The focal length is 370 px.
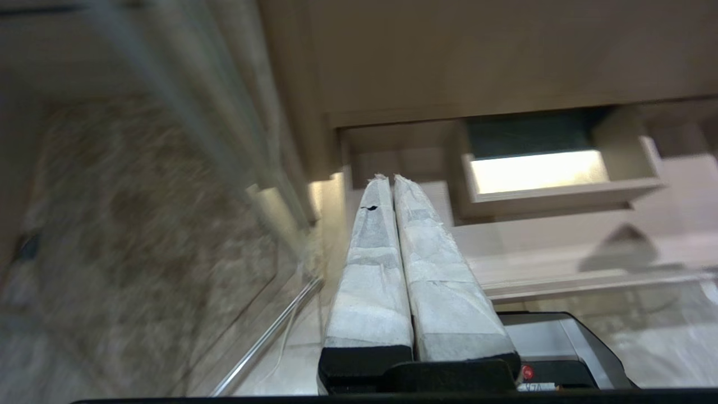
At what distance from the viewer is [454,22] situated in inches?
19.18

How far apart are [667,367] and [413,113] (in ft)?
3.050

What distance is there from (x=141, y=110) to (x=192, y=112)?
3.509ft

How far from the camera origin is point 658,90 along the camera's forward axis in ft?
2.301

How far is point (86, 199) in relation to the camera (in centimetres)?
108.8

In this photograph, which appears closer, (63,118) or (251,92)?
(251,92)

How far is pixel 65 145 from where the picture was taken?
1153 millimetres

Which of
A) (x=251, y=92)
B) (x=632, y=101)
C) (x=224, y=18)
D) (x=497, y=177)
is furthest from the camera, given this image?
(x=497, y=177)

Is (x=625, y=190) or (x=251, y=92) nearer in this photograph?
(x=251, y=92)

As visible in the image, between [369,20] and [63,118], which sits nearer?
[369,20]

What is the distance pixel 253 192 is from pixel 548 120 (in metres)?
0.817

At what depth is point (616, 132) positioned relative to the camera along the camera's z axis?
2.662 feet

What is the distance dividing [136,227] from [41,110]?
1.791ft

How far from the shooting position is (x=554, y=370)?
0.747m

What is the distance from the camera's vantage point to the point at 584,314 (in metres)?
0.969

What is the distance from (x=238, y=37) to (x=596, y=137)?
86.6 cm

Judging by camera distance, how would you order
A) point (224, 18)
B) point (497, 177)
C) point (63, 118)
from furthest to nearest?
point (63, 118) → point (497, 177) → point (224, 18)

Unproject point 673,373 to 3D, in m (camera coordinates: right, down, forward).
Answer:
(0.802, 0.420, 0.907)

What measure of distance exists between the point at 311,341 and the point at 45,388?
0.683m

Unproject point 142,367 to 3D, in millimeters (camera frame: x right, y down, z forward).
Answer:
(-556, 413, 929)

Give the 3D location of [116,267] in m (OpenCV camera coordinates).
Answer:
(-0.680, 0.168, 1.015)

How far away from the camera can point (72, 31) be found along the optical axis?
100.0cm

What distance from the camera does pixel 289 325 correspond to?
0.969 metres
